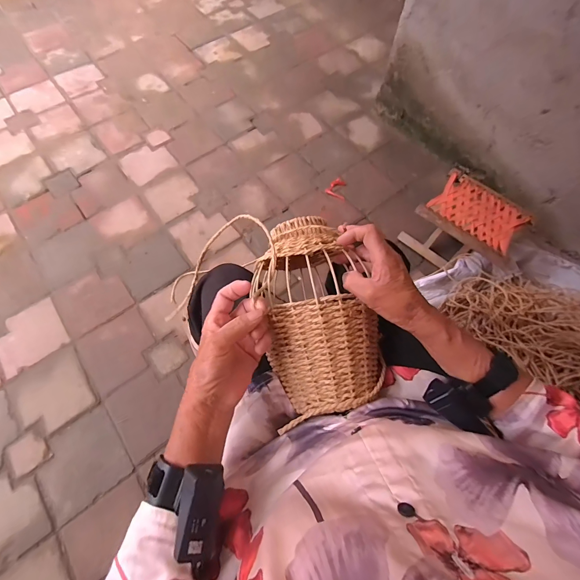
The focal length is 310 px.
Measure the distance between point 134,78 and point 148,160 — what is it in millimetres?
511

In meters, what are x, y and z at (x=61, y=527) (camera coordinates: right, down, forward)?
(-0.542, 0.562, 0.724)

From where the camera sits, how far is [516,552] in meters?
0.19

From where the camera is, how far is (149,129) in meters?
1.27

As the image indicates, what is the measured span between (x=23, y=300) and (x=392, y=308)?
1.16 m

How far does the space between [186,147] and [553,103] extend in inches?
48.32

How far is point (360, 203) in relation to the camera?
1.19m

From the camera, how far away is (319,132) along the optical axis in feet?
4.24

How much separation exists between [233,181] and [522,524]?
118.7 cm

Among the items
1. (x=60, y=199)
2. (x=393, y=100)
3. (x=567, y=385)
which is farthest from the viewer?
(x=393, y=100)

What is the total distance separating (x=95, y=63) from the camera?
56.37 inches

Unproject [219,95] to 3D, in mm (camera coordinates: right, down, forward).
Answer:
(-318, -871, 1363)

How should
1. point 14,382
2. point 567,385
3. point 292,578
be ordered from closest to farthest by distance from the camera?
1. point 292,578
2. point 567,385
3. point 14,382

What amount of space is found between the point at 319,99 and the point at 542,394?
1443mm

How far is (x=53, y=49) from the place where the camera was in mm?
1463

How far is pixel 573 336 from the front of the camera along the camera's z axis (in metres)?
0.81

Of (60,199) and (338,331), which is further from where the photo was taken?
(60,199)

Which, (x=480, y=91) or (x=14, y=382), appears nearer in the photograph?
(x=14, y=382)

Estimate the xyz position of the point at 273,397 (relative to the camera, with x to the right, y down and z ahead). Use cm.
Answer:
(-2.2, 13.8, 39.8)

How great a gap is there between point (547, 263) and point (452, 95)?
66.9 centimetres

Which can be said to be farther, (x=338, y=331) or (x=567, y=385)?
(x=567, y=385)

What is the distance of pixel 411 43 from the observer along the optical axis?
42.66 inches

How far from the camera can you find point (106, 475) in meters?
0.76
